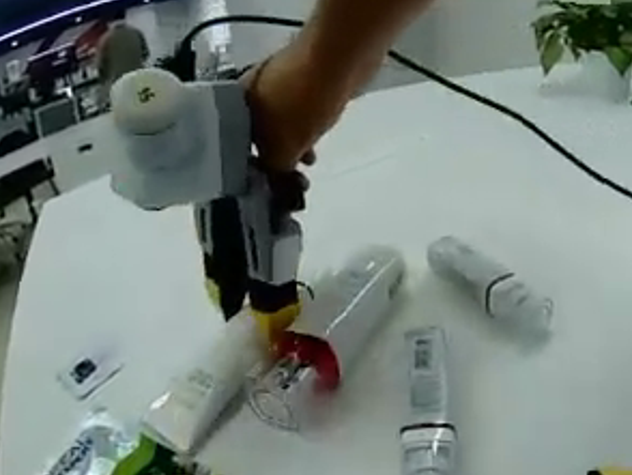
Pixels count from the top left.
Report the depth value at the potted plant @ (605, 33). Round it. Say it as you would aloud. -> eighty-five centimetres
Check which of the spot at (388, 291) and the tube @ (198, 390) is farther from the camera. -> the spot at (388, 291)
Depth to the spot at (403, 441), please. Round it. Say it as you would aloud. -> twenty centimetres
